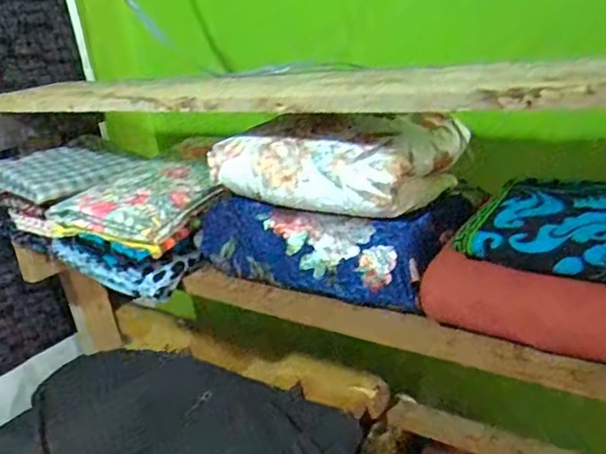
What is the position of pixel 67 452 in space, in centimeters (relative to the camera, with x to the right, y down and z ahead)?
(-30.6, 29.4, 76.4)

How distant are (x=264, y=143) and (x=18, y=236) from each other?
47.9cm

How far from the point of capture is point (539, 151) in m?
0.912

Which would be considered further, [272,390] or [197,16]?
[197,16]

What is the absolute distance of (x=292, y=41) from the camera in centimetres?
97.4

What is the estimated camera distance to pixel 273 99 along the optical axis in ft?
1.820

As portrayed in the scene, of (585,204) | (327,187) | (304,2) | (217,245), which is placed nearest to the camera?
(585,204)

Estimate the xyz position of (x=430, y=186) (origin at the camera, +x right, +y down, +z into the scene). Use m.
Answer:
(0.134, -0.043, 0.621)

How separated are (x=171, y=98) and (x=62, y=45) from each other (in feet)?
1.600

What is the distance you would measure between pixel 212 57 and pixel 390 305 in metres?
0.684

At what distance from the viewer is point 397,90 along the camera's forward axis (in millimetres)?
481

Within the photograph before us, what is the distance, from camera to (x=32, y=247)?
867mm

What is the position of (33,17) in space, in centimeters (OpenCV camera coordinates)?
(-44.1, -34.3, 96.1)

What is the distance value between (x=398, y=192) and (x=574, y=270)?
170mm

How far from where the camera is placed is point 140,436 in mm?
783

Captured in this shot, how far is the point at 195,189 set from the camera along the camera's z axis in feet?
2.453

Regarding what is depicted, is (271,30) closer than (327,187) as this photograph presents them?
No

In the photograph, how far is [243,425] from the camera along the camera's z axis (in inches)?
30.18

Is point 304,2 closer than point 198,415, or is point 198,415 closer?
point 198,415

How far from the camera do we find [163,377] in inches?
35.02

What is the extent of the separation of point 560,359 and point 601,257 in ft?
0.297

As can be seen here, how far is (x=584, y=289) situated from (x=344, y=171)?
23.4 cm

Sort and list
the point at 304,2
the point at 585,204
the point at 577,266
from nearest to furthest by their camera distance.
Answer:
the point at 577,266, the point at 585,204, the point at 304,2
